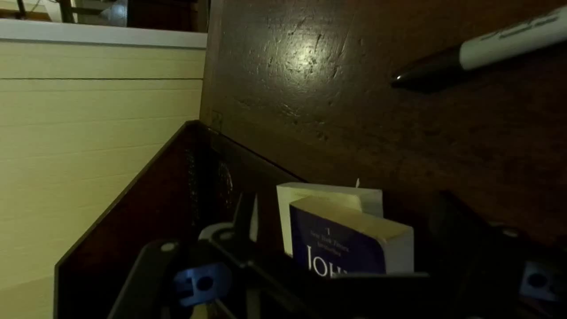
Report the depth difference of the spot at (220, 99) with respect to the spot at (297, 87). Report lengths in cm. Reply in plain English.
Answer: It's 18.2 centimeters deeper.
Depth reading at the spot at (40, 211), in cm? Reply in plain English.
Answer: The camera is 91.8 centimeters from the spot at (40, 211).
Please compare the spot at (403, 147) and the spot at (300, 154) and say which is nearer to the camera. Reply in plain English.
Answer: That's the spot at (403, 147).
